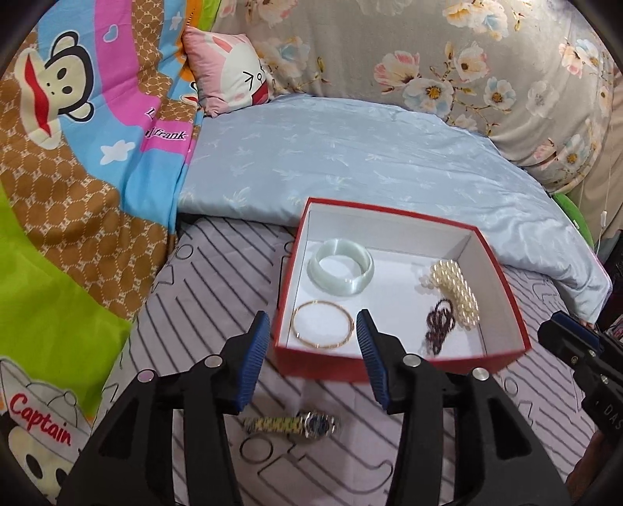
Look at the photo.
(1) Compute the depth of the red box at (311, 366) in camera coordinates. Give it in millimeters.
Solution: 158
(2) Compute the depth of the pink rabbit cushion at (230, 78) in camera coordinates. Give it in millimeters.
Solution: 583
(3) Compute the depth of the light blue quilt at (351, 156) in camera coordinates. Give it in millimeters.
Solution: 441
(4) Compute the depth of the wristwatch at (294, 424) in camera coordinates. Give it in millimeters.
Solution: 145
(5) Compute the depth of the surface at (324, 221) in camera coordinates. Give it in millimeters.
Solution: 289
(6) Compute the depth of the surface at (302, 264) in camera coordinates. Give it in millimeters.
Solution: 278
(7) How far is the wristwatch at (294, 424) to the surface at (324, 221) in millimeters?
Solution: 222
